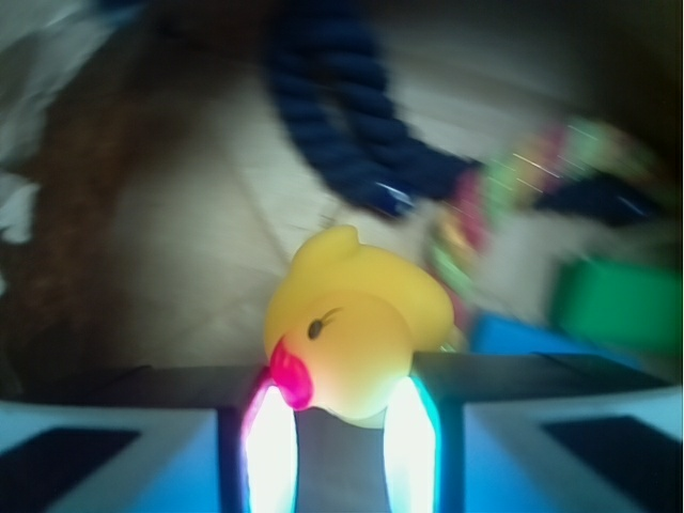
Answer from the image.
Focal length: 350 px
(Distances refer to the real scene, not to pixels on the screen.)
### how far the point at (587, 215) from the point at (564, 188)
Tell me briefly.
Around 1.6 cm.

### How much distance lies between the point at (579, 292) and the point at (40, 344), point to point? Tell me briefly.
The distance is about 23.3 cm.

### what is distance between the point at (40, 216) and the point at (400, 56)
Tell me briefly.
roughly 16.9 cm

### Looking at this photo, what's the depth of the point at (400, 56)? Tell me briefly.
The point at (400, 56) sits about 13.4 cm away.

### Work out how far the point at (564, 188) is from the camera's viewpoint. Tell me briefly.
The depth is 13.4 cm.

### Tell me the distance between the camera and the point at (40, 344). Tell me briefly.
Around 15.0 cm.

